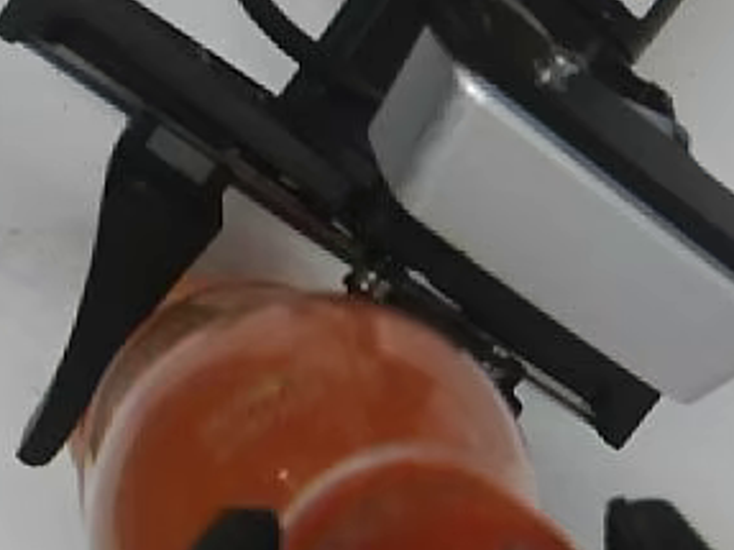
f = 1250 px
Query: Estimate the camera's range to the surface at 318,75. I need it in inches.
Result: 12.0 inches
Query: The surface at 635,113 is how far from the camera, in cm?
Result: 24.2 centimetres
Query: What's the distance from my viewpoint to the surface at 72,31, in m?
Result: 0.305 metres
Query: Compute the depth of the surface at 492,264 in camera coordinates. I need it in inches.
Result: 9.5 inches
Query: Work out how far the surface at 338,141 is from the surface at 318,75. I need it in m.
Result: 0.017 metres
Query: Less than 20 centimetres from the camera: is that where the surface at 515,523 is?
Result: yes
